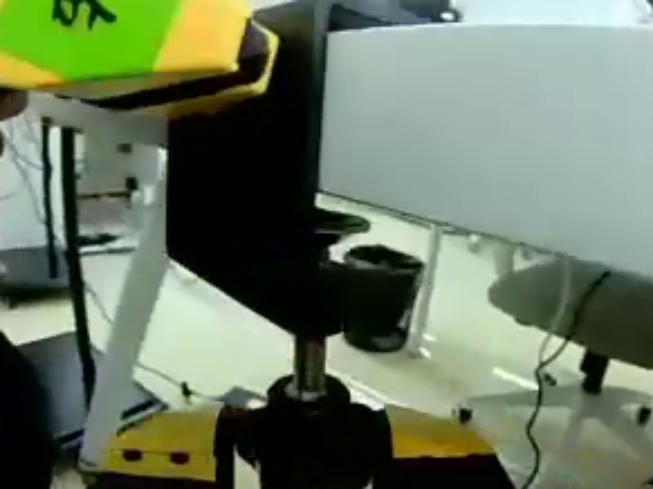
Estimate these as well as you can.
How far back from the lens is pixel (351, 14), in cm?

6.6

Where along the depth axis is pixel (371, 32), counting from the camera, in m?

0.058

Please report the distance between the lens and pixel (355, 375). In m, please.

1.340

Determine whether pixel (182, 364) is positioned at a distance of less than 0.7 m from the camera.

no

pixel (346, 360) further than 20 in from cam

yes

